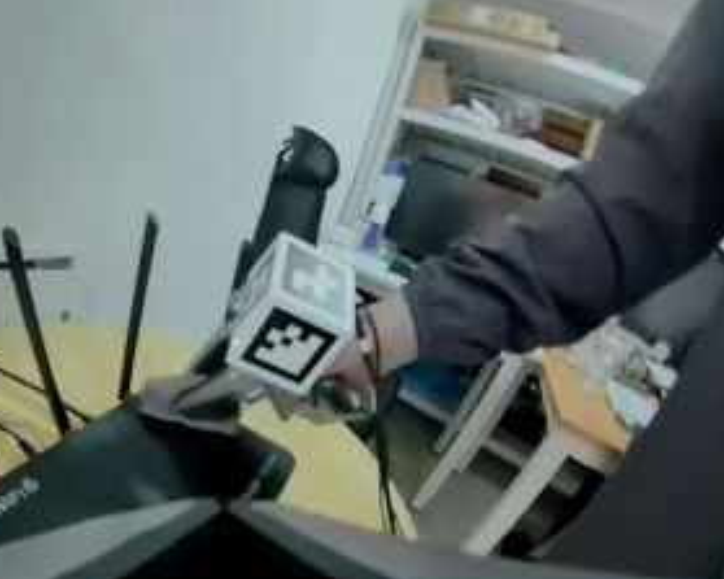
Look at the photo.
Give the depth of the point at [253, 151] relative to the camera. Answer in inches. Approx. 31.7 in.
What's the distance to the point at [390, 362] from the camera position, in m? Approx. 0.311 m.
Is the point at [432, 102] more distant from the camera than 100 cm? Yes.
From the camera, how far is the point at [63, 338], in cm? Approx. 41.7 cm.
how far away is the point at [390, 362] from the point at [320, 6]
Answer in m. Approx. 0.887 m.
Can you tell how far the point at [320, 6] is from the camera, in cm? Approx. 83.2 cm.
